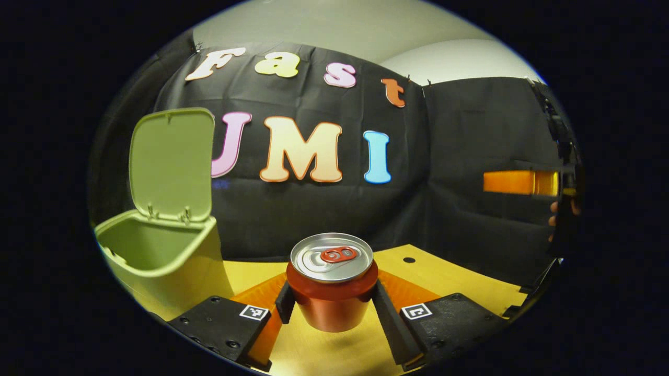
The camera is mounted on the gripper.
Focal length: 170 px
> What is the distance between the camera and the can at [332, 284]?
83 mm
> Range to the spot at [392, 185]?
781 mm
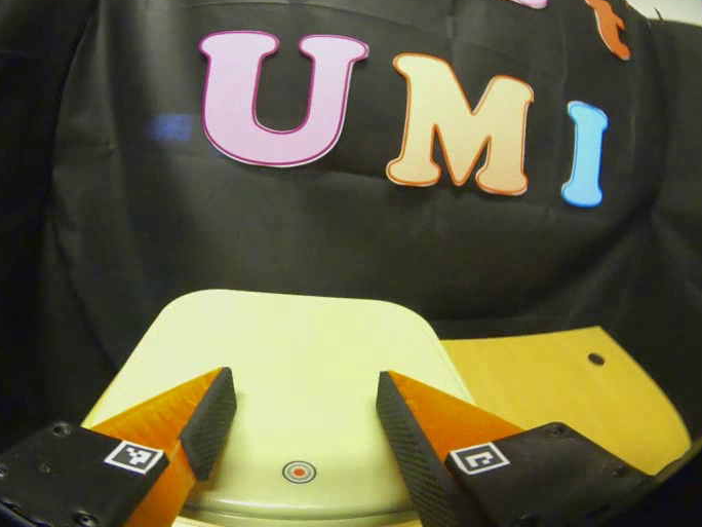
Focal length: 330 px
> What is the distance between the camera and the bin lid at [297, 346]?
200 mm
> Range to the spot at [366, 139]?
541 mm
